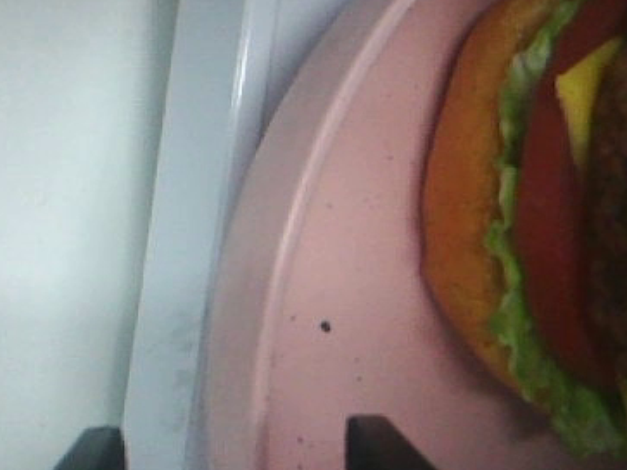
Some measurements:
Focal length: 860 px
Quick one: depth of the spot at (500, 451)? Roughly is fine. About 24cm
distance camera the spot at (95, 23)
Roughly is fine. About 19cm
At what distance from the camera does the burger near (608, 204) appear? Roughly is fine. About 17cm
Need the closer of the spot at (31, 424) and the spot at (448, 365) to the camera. The spot at (31, 424)
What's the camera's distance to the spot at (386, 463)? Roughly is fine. About 10cm
